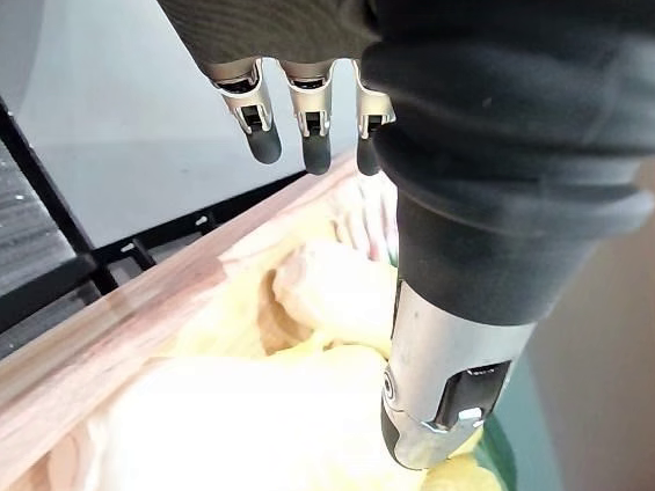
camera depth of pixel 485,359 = 3.5 inches.
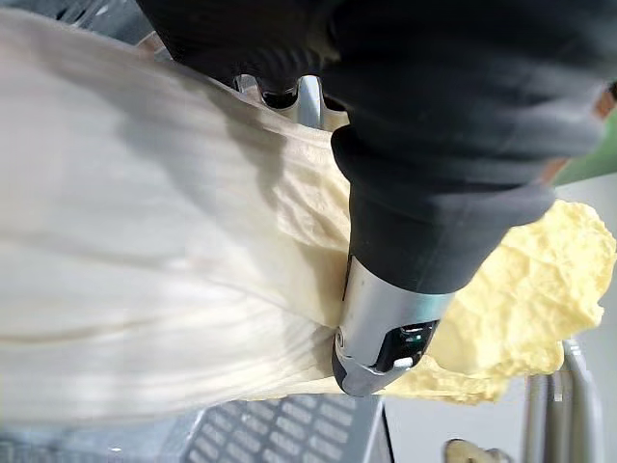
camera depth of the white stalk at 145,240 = 3.7 inches.
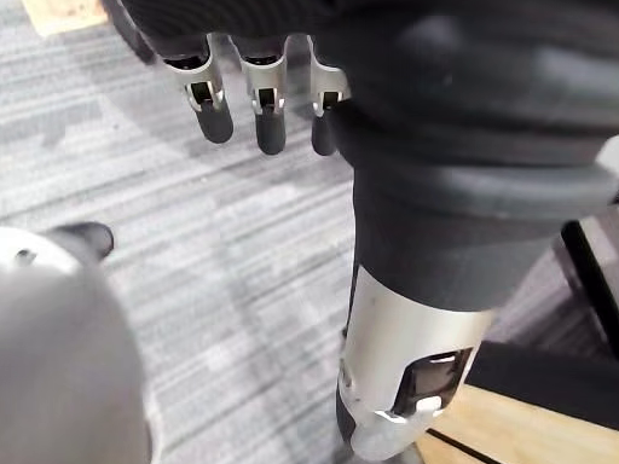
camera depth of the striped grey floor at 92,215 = 23.8 inches.
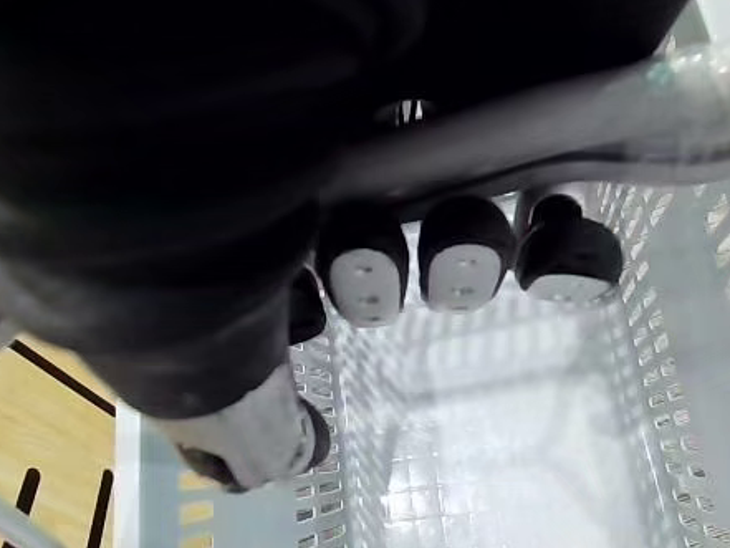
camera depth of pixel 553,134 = 3.0 inches.
